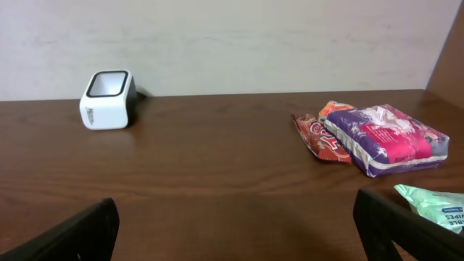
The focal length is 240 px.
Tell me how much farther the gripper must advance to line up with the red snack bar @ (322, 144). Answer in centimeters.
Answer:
25.5 centimeters
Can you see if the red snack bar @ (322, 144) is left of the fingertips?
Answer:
No
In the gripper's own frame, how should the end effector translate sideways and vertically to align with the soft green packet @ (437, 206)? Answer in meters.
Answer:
0.223 meters right and 0.109 meters down
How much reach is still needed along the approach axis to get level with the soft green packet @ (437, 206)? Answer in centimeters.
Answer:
12.4 centimeters
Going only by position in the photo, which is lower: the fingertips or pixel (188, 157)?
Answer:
The fingertips
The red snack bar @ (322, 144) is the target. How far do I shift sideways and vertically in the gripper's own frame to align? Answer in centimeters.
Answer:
14.5 centimeters right and 10.4 centimeters down
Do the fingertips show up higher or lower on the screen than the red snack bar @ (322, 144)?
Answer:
Lower
